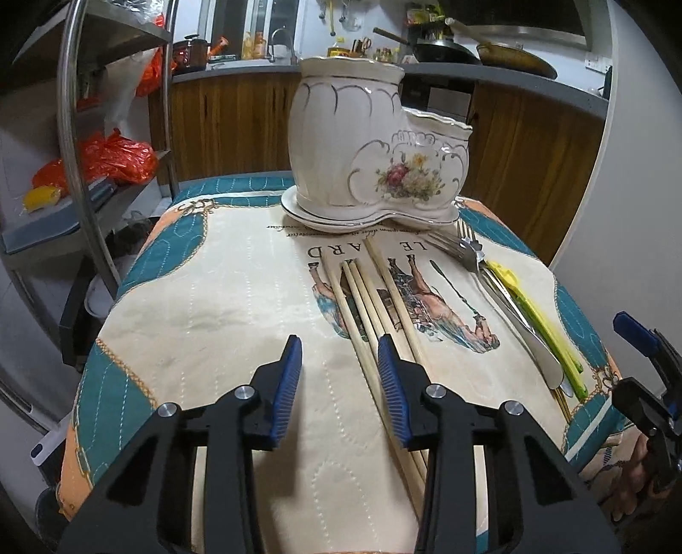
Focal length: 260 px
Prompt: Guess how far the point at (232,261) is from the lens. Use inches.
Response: 7.4 in

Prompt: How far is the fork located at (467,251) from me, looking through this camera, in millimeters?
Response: 215 mm

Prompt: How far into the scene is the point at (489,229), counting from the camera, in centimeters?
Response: 29.1 cm

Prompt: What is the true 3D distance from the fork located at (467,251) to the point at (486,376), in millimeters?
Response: 120 mm

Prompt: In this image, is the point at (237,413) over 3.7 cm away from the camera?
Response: yes

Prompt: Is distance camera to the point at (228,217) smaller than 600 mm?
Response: yes

